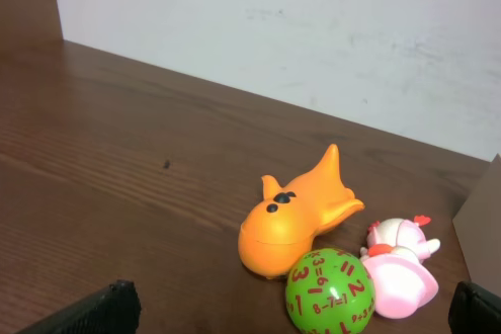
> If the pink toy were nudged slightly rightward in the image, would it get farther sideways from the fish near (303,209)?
Yes
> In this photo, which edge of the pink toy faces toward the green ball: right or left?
Left
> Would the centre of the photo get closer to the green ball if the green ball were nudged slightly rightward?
No
